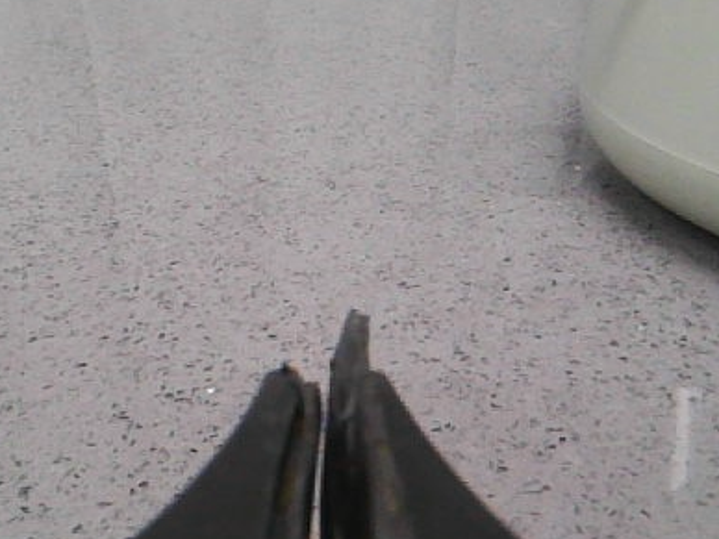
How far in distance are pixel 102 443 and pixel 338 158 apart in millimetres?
194

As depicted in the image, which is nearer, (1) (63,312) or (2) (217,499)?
(2) (217,499)

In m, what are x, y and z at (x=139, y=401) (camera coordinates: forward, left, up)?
(0.243, 0.058, -0.035)

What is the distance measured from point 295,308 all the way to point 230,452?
18.7cm

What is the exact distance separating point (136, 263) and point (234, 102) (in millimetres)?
169

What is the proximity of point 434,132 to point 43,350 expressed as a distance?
0.726ft

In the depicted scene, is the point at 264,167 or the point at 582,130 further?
the point at 582,130

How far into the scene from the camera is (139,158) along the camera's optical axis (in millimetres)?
387

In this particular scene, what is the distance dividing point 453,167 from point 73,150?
0.17m

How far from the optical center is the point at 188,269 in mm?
304

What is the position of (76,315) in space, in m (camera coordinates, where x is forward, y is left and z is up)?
(0.279, 0.087, -0.014)

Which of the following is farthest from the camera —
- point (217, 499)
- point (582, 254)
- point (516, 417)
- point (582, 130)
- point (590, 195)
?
point (582, 130)

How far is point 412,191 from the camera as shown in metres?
0.36

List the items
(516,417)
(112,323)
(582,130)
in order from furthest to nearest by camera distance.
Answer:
(582,130) → (112,323) → (516,417)

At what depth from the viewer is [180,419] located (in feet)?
0.78

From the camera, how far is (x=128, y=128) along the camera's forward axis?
1.370 ft

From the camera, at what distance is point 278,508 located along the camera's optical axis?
9.0 cm

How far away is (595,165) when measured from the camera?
0.39m

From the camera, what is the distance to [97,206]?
0.34m

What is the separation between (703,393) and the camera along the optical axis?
0.823 feet

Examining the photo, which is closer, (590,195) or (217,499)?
(217,499)

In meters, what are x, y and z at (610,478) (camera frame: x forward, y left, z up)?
(0.221, -0.060, -0.050)

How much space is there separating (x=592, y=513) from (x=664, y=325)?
8.8 centimetres
